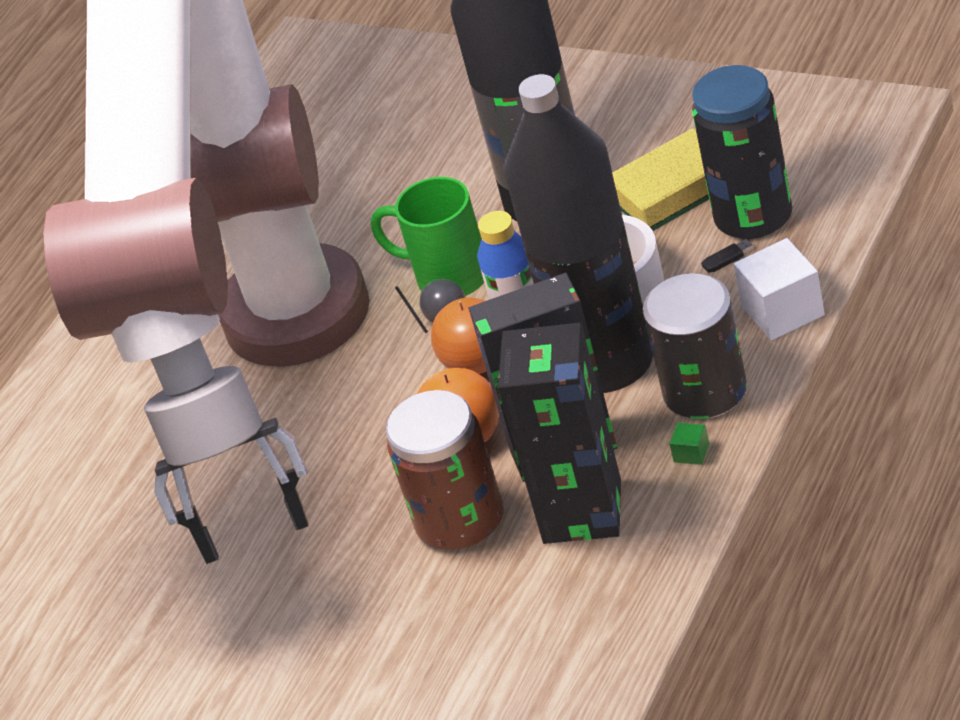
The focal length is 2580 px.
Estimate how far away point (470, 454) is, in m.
2.108
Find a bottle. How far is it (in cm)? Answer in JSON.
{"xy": [577, 227], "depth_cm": 214.1}
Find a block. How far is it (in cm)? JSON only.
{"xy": [689, 443], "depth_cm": 216.9}
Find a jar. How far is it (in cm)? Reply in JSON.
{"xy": [444, 470], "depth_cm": 210.1}
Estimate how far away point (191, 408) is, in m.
2.006
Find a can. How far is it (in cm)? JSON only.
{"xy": [695, 346], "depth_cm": 215.8}
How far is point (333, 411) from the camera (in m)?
2.328
